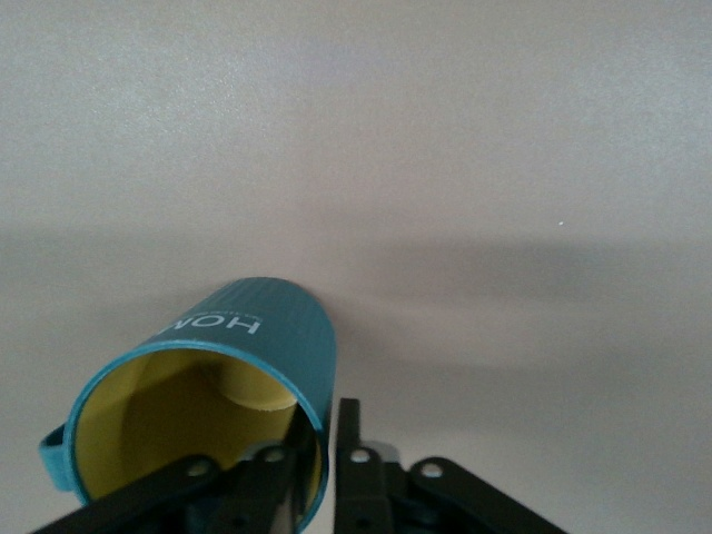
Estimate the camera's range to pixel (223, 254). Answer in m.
0.219 m
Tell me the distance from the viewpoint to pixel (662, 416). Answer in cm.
23.8 cm
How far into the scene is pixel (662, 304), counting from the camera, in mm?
223 mm
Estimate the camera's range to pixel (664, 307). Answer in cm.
22.4 cm
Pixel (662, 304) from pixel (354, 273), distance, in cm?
16.2 cm
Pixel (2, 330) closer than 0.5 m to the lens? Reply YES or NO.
YES
